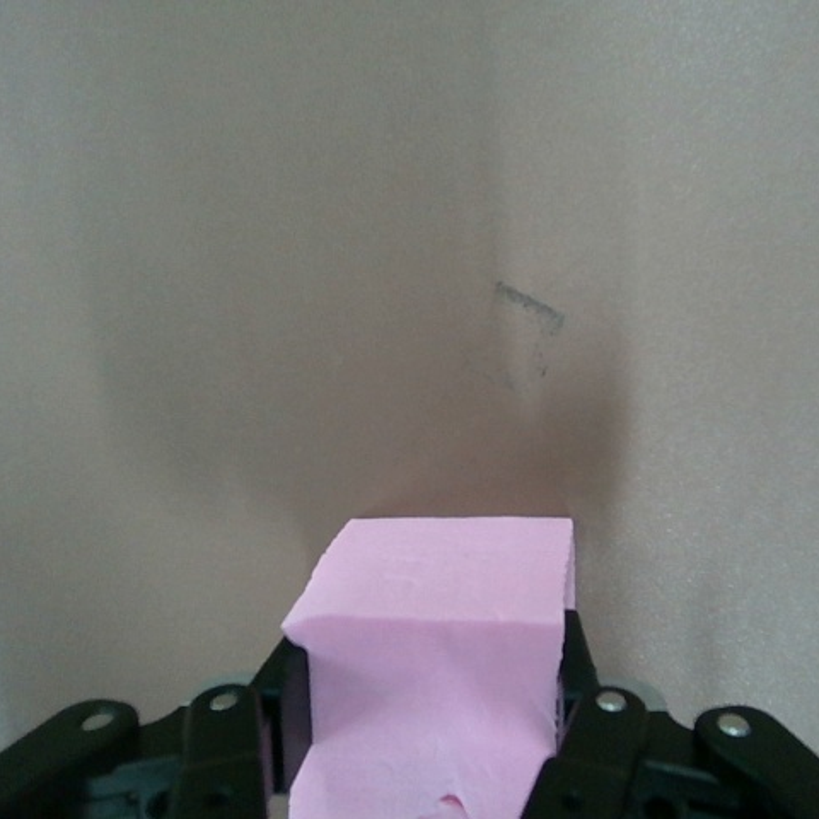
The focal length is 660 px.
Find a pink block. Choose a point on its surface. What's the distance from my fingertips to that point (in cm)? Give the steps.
Where the fingertips would meet: pixel (438, 666), depth ≈ 16.4 cm
Pink block: pixel (427, 621), depth ≈ 12.3 cm
Ahead = object depth - fingertip depth = 12.3 - 16.4 = -4.1 cm
Right of the fingertips ≈ 0.1 cm
Down from the fingertips ≈ -2.4 cm
Straight-line distance = sqrt(ahead^2 + right^2 + down^2) = sqrt((-4.1)^2 + 0.1^2 + (-2.4)^2) = 4.8 cm
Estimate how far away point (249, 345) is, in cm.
18.2
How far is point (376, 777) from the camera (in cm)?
12.7
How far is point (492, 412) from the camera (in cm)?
17.8
